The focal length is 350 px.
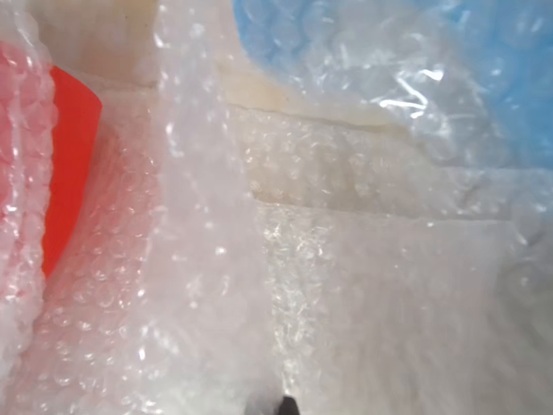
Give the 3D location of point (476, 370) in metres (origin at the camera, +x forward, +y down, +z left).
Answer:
(0.121, 0.053, -0.070)

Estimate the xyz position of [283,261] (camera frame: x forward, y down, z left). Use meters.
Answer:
(0.144, 0.021, -0.003)

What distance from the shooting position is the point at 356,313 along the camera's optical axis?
0.13 metres

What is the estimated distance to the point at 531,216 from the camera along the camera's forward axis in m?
0.12

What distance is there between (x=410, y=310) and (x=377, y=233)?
29 millimetres

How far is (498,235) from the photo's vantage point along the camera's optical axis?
0.12 meters

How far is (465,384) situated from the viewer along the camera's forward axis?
0.398 ft

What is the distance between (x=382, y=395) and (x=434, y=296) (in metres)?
0.04

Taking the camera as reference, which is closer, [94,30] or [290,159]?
[290,159]

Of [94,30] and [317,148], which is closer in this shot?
[317,148]

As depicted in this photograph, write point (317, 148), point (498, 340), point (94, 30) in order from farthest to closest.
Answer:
point (94, 30) → point (317, 148) → point (498, 340)

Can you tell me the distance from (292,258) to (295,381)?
0.04 meters

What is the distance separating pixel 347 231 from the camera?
14.0 cm

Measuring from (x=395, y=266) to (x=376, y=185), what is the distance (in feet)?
0.10

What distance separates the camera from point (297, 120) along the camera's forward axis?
151 mm

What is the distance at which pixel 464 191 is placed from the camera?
0.13 m

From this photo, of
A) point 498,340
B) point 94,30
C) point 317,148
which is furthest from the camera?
point 94,30

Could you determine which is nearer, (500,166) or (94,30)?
(500,166)

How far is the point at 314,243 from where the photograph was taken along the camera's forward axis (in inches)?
5.60

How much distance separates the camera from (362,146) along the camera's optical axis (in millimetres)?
143

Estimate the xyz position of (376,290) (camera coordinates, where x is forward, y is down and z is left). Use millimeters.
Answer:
(134, 30, -38)

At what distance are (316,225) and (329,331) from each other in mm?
40
